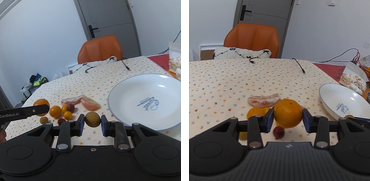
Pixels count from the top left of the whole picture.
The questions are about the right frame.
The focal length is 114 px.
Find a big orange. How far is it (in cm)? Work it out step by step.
Location: (288, 113)
Edge pixels: (288, 98), (288, 128)
Apparent size = 128 - 98 = 30 px
True size ≈ 3.9 cm
Distance from the camera = focal length * true size / apparent size = 114 * 3.9 / 30 = 14.8 cm
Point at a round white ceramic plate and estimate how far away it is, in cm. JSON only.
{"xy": [356, 98], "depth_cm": 37.3}
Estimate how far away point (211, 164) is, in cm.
3.6
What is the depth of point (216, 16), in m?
1.126
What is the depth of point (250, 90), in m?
0.319
